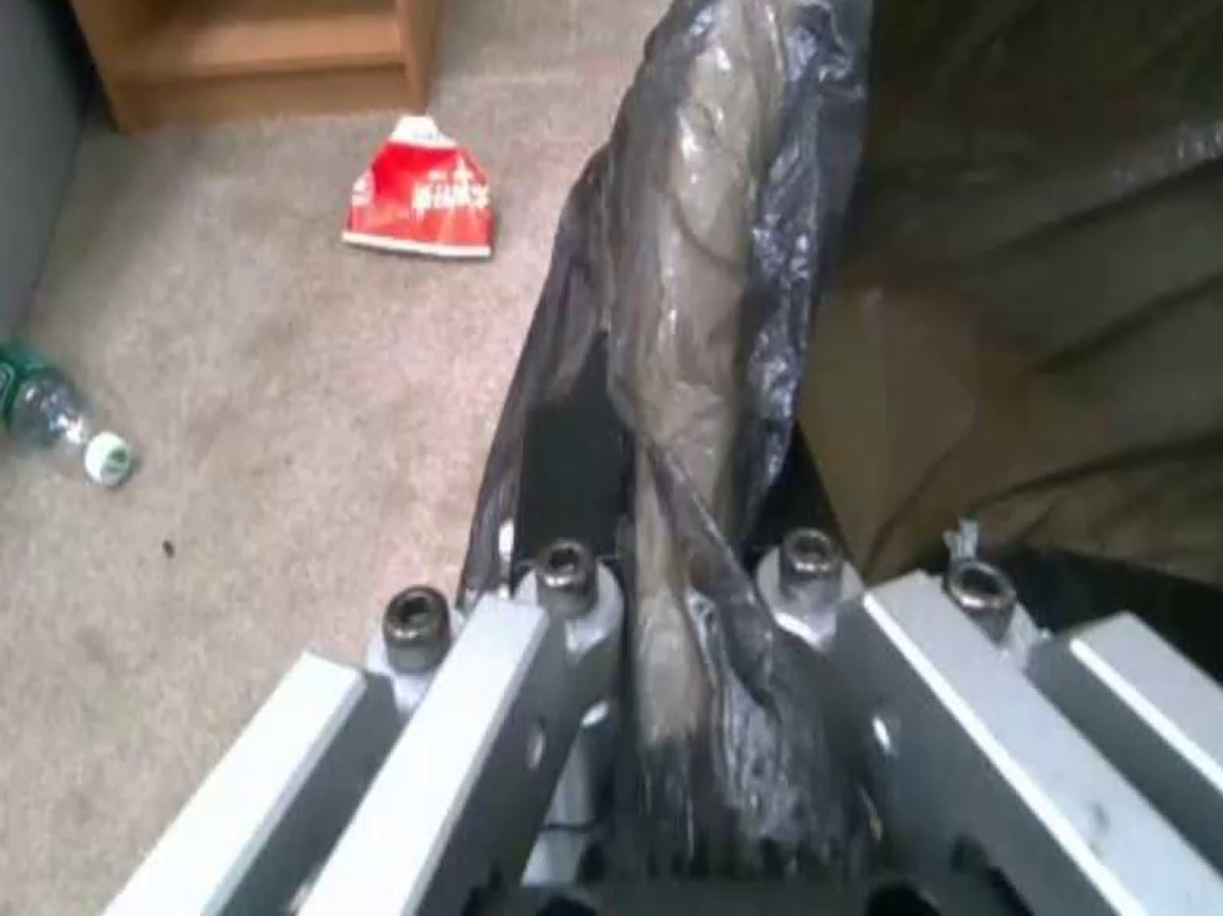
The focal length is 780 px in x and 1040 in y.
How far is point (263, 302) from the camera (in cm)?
82.0
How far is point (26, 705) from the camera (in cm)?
56.8
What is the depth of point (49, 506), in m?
0.667
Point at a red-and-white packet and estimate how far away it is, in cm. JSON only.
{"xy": [424, 191], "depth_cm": 84.8}
